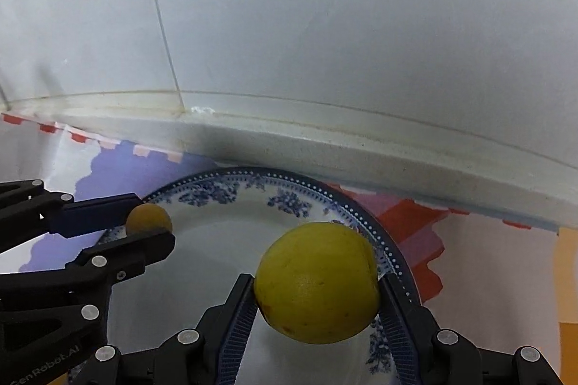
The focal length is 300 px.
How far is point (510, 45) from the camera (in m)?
0.115
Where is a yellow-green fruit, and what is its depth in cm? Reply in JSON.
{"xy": [317, 291], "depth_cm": 8.8}
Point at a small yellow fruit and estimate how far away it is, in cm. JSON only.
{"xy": [144, 218], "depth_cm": 14.0}
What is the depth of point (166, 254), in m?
0.139
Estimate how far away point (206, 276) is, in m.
0.167
